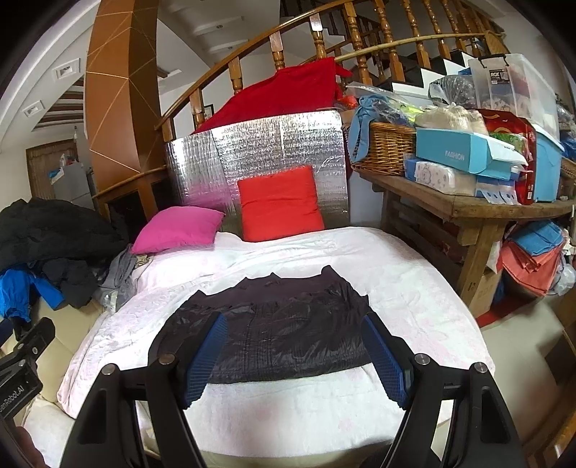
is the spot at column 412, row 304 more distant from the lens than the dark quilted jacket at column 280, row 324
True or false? true
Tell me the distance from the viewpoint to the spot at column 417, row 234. approx. 101.2 centimetres
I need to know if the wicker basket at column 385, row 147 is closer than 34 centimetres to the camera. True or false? false
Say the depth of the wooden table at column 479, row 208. approx. 43.6 centimetres
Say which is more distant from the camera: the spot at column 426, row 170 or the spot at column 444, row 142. the spot at column 426, row 170
